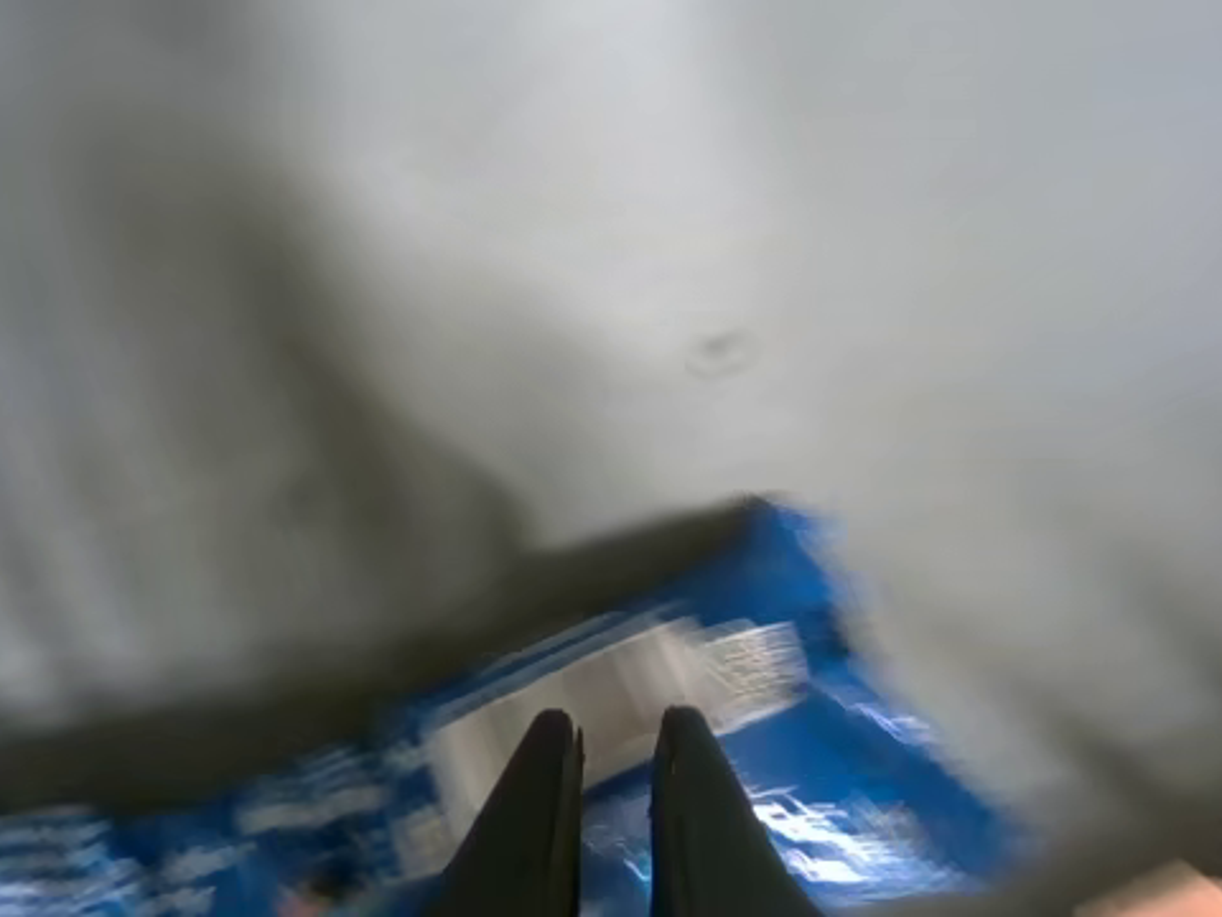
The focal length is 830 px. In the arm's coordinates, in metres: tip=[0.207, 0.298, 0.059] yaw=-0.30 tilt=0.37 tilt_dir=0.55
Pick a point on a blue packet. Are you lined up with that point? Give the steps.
Blue packet: at (810, 762)
Going straight down, the gripper lands at: (548, 644)
Gap right in the image ~ 0.039 m
Gap up in the image ~ -0.018 m
Image right, in the arm's axes = (cos(yaw), sin(yaw)) = (cos(-0.30), sin(-0.30)) = (0.955, -0.296)
Image up, in the arm's axes = (-sin(yaw), cos(yaw)) = (0.296, 0.955)
Move = gap right * image right + gap up * image up = 0.039 * (0.955, -0.296) + (-0.018) * (0.296, 0.955) = (0.032, -0.029) m
Goal = tip + move = (0.207, 0.298) + (0.032, -0.029) = (0.239, 0.269) m
Length of the move = sqrt(0.032**2 + (-0.029)**2) = 0.043 m
Lined up (within 0.02 m)? 0.043 >= 0.02, so no
